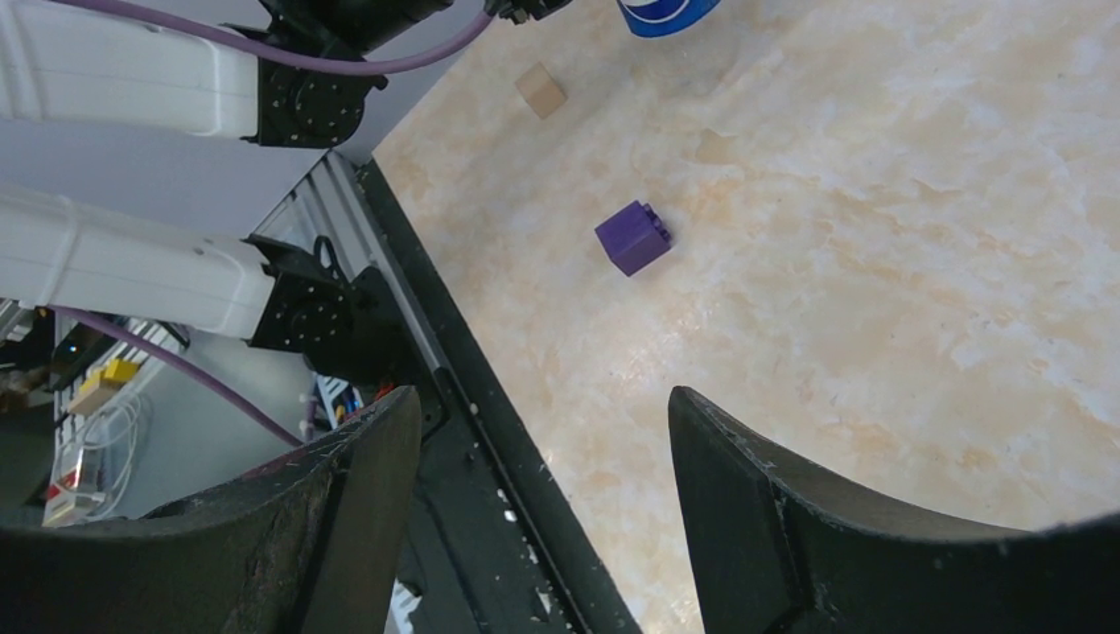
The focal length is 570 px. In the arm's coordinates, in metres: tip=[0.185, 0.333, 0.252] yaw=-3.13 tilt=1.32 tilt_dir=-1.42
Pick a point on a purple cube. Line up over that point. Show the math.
Purple cube: at (635, 238)
Spot straight below the gripper: (741, 498)
Error right in the image ~ -0.043 m
Error up in the image ~ 0.173 m
Image right, in the arm's axes = (cos(yaw), sin(yaw)) = (cos(-3.13), sin(-3.13)) = (-1.000, -0.012)
Image up, in the arm's axes = (-sin(yaw), cos(yaw)) = (0.012, -1.000)
Move = error right * image right + error up * image up = -0.043 * (-1.000, -0.012) + 0.173 * (0.012, -1.000) = (0.045, -0.172) m
Goal = tip + move = (0.185, 0.333) + (0.045, -0.172) = (0.230, 0.161) m
Length of the move = sqrt(0.045**2 + (-0.172)**2) = 0.178 m
Already lined up (within 0.02 m)? 0.178 >= 0.02, so no
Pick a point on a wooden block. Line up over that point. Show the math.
Wooden block: at (538, 89)
Spot straight below the gripper: (741, 498)
Error right in the image ~ -0.123 m
Error up in the image ~ 0.348 m
Image right, in the arm's axes = (cos(yaw), sin(yaw)) = (cos(-3.13), sin(-3.13)) = (-1.000, -0.012)
Image up, in the arm's axes = (-sin(yaw), cos(yaw)) = (0.012, -1.000)
Move = error right * image right + error up * image up = -0.123 * (-1.000, -0.012) + 0.348 * (0.012, -1.000) = (0.127, -0.347) m
Goal = tip + move = (0.185, 0.333) + (0.127, -0.347) = (0.312, -0.014) m
Length of the move = sqrt(0.127**2 + (-0.347)**2) = 0.370 m
Already lined up (within 0.02 m)? 0.370 >= 0.02, so no
